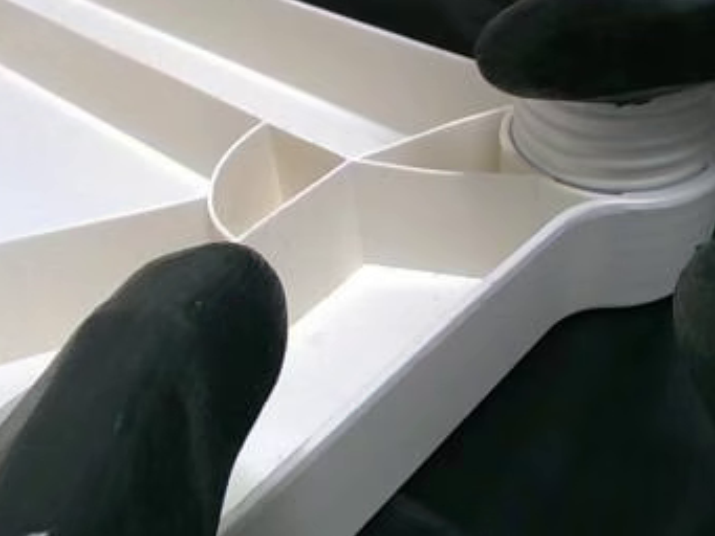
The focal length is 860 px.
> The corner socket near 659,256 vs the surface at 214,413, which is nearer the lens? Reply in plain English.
Of the corner socket near 659,256 and the surface at 214,413, the shallower in depth is the surface at 214,413.
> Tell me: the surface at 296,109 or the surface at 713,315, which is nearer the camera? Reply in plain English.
Comparing how far the surface at 296,109 and the surface at 713,315 are from the camera, the nearer is the surface at 713,315.
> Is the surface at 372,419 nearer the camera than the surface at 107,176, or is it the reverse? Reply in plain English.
Between the surface at 372,419 and the surface at 107,176, the one closer to the camera is the surface at 372,419.
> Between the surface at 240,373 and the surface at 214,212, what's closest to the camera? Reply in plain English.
Of the surface at 240,373 and the surface at 214,212, the lower depth value goes to the surface at 240,373.
